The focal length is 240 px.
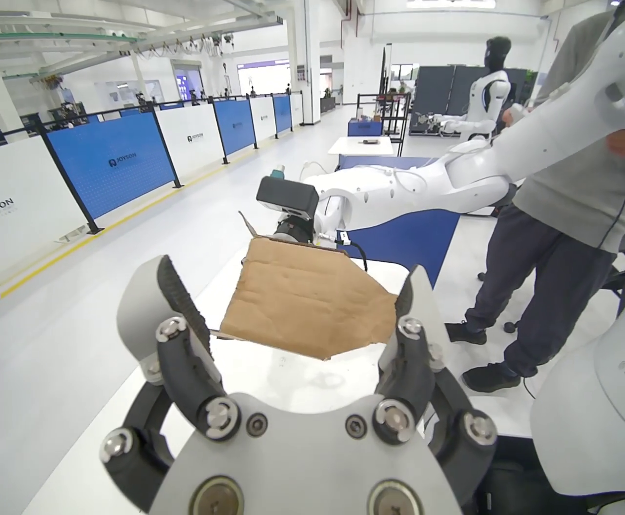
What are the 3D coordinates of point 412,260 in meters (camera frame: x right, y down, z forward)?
(0.627, -0.015, 1.343)

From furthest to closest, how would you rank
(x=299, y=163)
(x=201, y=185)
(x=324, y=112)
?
1. (x=324, y=112)
2. (x=299, y=163)
3. (x=201, y=185)

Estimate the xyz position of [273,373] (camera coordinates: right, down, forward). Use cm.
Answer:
(-6.3, 23.1, 48.3)

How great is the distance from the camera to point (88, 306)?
1577mm

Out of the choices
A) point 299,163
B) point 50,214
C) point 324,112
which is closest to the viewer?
point 50,214

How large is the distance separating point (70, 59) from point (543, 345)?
8.529 m

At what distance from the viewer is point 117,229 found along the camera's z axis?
2.481 metres

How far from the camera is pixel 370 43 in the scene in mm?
5605

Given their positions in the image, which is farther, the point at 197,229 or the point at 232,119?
the point at 232,119

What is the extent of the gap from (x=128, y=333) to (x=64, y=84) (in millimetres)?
7554

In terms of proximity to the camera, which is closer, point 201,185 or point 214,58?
point 201,185

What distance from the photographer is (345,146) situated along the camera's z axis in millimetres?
2222

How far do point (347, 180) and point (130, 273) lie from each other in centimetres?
209.9

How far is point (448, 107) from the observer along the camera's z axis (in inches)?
190.92

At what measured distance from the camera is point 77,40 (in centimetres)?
440.9

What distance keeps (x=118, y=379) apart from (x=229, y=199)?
2.321 metres

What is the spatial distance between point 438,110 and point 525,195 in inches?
224.24

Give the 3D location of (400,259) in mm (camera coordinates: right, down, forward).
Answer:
(564, -21, 1359)

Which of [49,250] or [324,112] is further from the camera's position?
[324,112]

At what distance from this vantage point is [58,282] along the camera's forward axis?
180.8 cm

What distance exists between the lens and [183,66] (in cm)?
535.0

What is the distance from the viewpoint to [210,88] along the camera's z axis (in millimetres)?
5843

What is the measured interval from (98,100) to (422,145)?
7.022 meters
